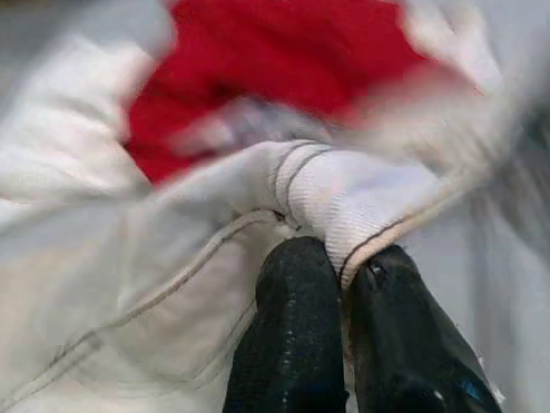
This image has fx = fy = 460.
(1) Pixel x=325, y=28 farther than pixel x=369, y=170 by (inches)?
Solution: Roughly 11.4 inches farther from the camera.
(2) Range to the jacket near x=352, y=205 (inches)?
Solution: About 3.3 inches.
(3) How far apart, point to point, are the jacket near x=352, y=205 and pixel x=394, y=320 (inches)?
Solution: It's about 1.0 inches.
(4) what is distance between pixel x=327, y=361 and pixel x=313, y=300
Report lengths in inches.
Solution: Around 0.4 inches.
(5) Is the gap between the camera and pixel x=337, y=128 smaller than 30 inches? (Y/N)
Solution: Y
